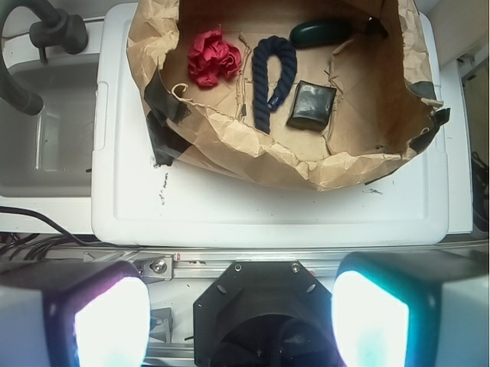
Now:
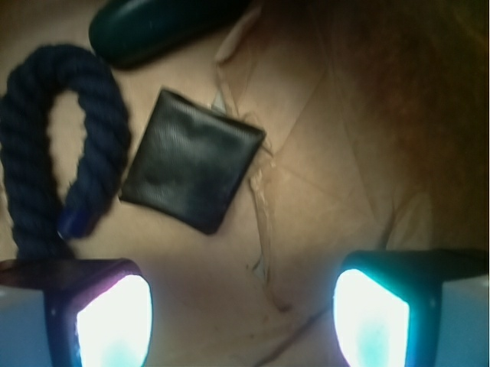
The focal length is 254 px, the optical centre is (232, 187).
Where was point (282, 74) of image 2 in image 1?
[354, 66]
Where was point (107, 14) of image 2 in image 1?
[302, 27]
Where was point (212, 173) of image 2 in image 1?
[322, 87]
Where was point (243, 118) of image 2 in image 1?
[335, 77]
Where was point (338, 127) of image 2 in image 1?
[371, 90]
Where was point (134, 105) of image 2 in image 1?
[296, 62]
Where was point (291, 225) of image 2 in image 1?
[343, 123]
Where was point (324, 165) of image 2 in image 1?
[362, 103]
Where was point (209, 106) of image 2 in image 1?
[323, 70]
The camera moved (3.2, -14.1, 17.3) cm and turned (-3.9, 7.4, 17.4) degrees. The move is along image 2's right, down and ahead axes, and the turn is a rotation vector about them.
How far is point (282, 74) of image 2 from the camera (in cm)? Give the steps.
Match in image 1: (354, 66)
Lens distortion: too large to triangulate
Depth by eye ≈ 11.4 cm
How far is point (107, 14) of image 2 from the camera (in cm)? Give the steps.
Match in image 1: (302, 27)
Lens distortion: too large to triangulate
Depth by eye ≈ 9.1 cm
